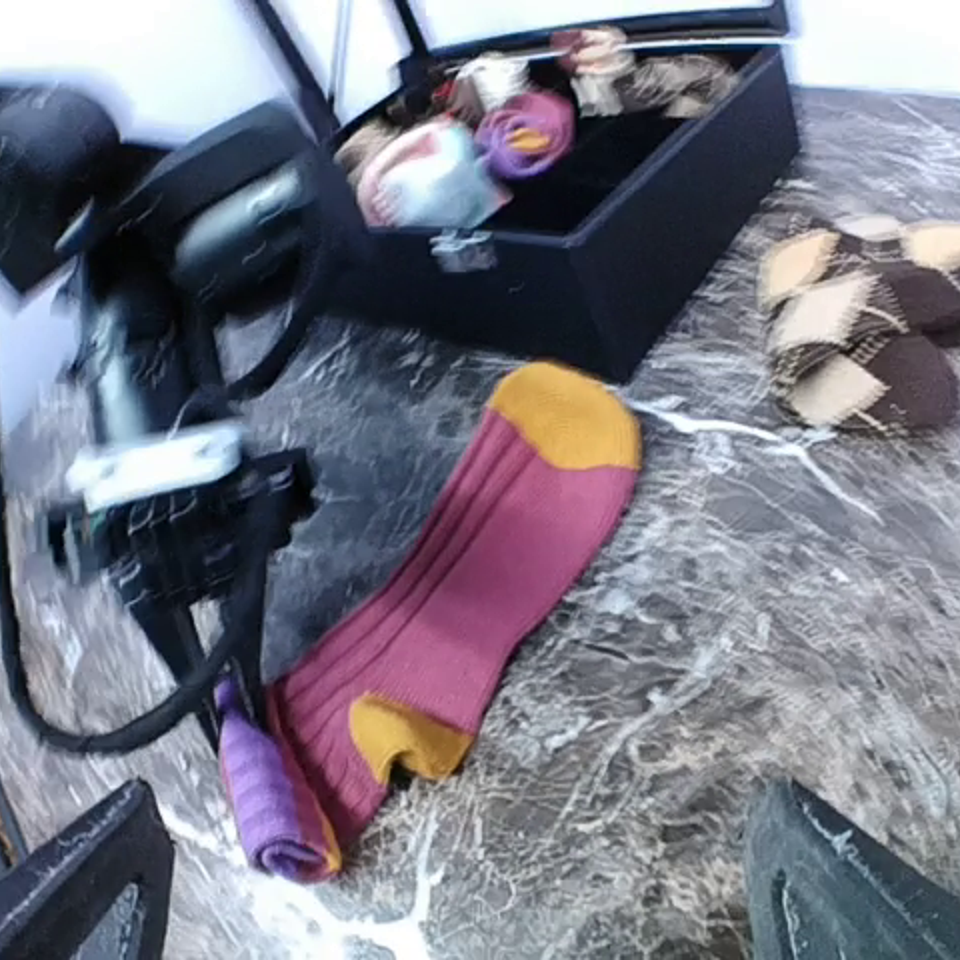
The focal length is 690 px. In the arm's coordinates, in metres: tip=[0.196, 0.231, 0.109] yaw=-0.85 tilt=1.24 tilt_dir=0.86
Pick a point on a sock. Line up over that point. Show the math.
Sock: at (397, 689)
Spot straight below the gripper: (606, 907)
Error right in the picture ≈ -0.066 m
Error up in the picture ≈ 0.083 m
Picture right, in the arm's axes = (cos(yaw), sin(yaw)) = (cos(-0.85), sin(-0.85)) = (0.660, -0.751)
Picture up, in the arm's axes = (-sin(yaw), cos(yaw)) = (0.751, 0.660)
Move = error right × picture right + error up × picture up = -0.066 × (0.660, -0.751) + 0.083 × (0.751, 0.660) = (0.019, 0.104) m
Goal = tip + move = (0.196, 0.231) + (0.019, 0.104) = (0.215, 0.335) m
Distance to move = √(0.019² + 0.104²) = 0.106 m
Lined up before the move (within 0.02 m)? 0.106 ≥ 0.02, so no
